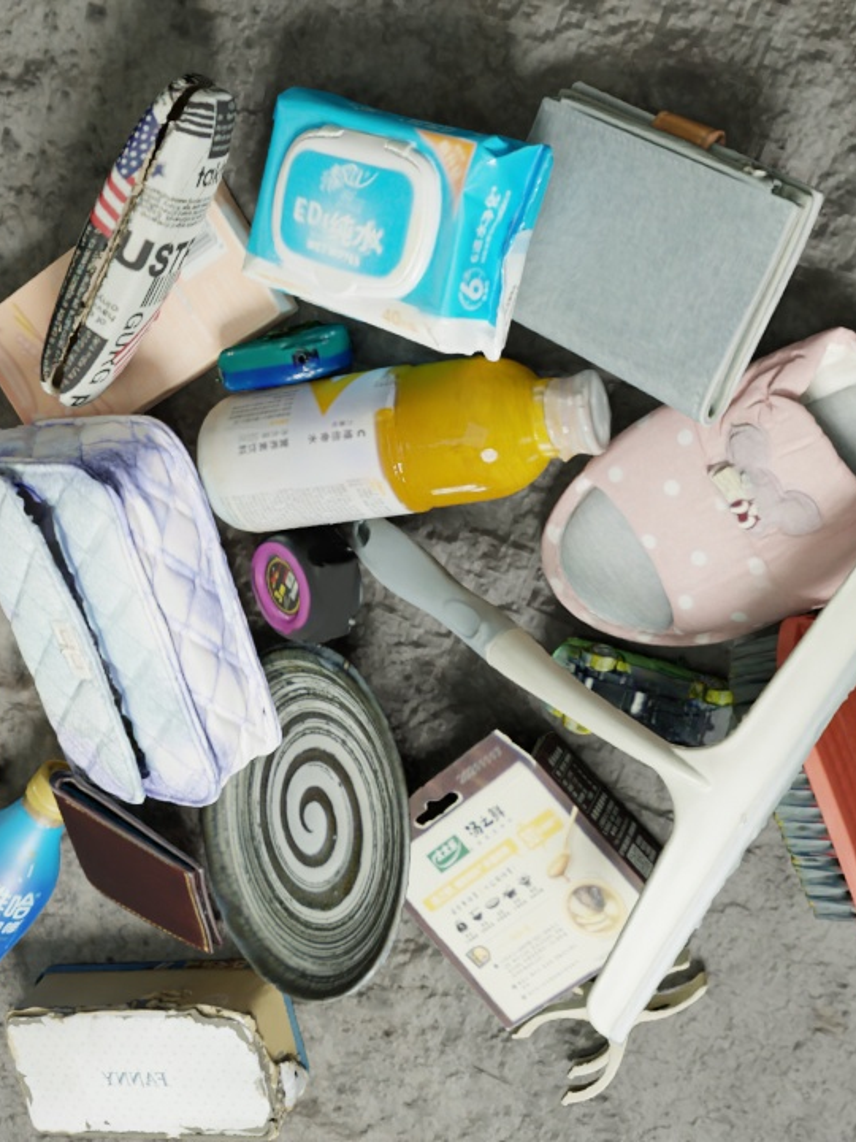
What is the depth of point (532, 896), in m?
0.697
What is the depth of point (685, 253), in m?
0.593
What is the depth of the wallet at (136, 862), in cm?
78.2
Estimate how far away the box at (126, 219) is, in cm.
66.2
